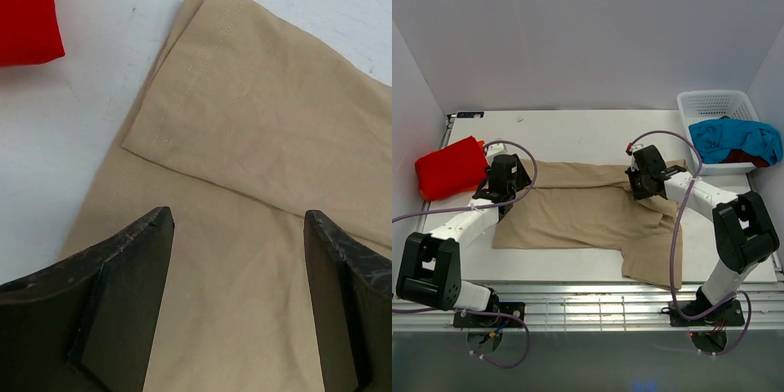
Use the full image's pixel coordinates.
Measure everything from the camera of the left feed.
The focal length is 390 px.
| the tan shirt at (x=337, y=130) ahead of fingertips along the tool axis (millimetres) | 115 |
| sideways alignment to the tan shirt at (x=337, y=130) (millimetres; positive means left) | -65 |
